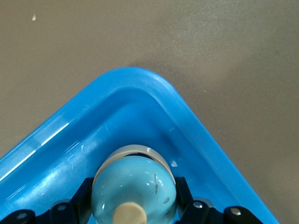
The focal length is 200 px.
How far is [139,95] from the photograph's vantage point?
0.139 metres

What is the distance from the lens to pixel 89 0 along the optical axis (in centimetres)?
15.2

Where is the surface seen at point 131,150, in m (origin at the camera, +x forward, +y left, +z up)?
(0.144, 0.013, -0.028)

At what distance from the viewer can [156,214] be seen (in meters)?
0.119

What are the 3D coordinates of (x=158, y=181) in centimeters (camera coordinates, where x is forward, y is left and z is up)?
(12.3, -0.6, -4.4)

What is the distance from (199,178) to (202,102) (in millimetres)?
64

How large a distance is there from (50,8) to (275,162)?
221mm

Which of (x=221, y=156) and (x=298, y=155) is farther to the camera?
(x=298, y=155)

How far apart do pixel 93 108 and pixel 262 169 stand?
14.6 cm

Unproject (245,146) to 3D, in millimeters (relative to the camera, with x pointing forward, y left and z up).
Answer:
(162, -79, -29)

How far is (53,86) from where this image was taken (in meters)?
0.157

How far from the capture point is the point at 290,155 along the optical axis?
162 millimetres

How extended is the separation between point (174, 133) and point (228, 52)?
77 mm

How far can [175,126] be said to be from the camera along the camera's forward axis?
0.135m

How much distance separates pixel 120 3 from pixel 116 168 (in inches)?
4.88

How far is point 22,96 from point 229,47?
17.1 centimetres

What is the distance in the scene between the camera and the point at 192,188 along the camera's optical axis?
0.163 m

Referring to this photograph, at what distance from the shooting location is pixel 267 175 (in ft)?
0.538

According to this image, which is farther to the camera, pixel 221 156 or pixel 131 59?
pixel 131 59

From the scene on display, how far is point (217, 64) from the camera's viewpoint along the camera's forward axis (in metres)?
0.156
